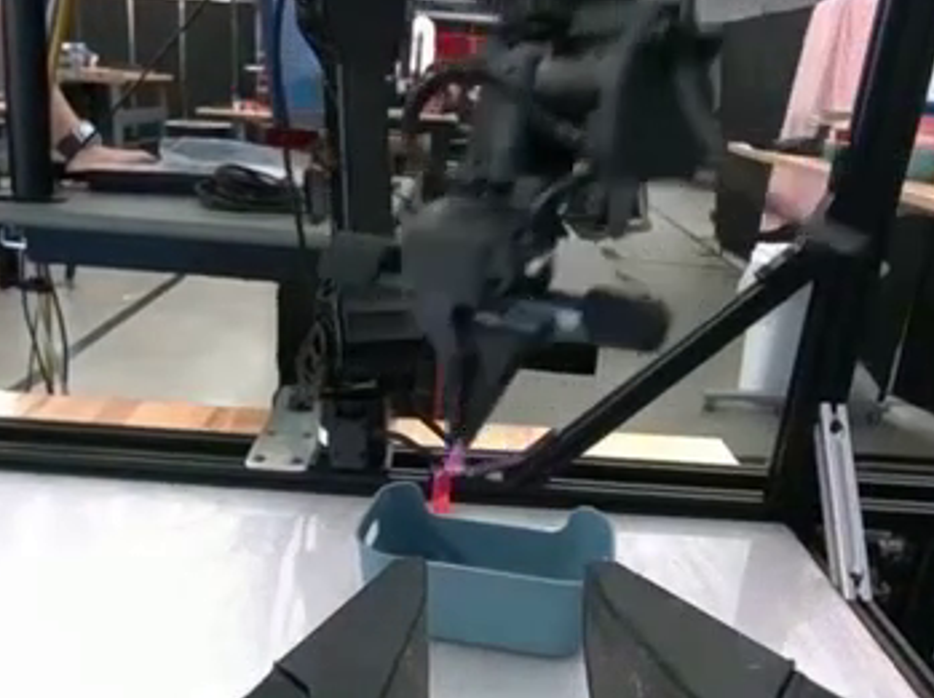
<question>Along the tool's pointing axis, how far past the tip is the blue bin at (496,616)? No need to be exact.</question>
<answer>Still 0.34 metres.</answer>
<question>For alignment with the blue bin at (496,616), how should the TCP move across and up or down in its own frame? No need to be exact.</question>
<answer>It's 0.03 metres to the right and 0.21 metres down in the gripper's frame.</answer>
